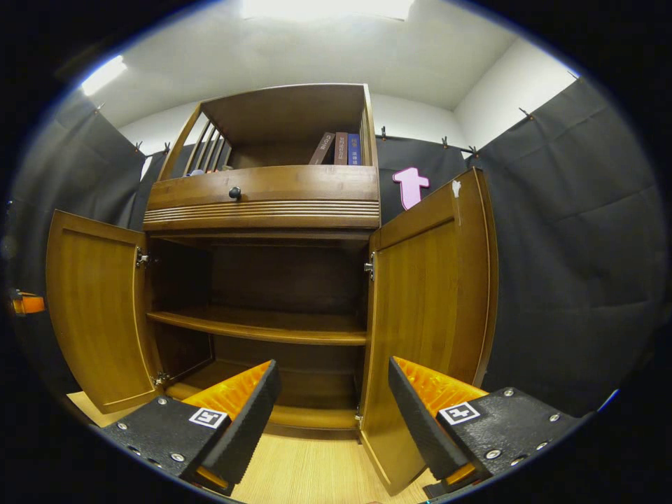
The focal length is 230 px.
The camera is separated from the spot at pixel (271, 222) by 16.3 in.
A straight line from the dark knob located at (234, 192) to the spot at pixel (356, 410) would be 24.9 in long.
The depth of the dark knob located at (234, 192) is 16.0 in.
The spot at pixel (175, 145) is at a depth of 19.4 in.
In the real scene, the spot at pixel (157, 197) and the brown wooden shoe cabinet located at (263, 203) are separated by 12.7 in, point to point.
In this photo, of the spot at pixel (215, 310) and the spot at pixel (356, 410), the more distant one is the spot at pixel (215, 310).
From the camera's viewpoint, the farther of the spot at pixel (302, 357) and the spot at pixel (360, 338) is the spot at pixel (302, 357).
The distance between the camera and the spot at pixel (157, 197) comes out to 16.7 in.
